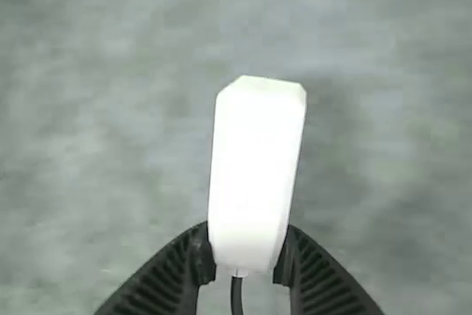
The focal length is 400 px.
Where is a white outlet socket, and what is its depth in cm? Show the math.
Location: (254, 174)
Edge pixels: (238, 277), (264, 78)
Size in pixels = √((264 − 238)² + (277 − 78)²) = 201 px
Real size ≈ 6.1 cm
Distance from the camera = focal length × real size / size in pixels = 400 × 6.1 / 201 = 12.1 cm
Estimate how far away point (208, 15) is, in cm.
14.2
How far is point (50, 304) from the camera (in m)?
0.155
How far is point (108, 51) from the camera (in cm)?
14.1
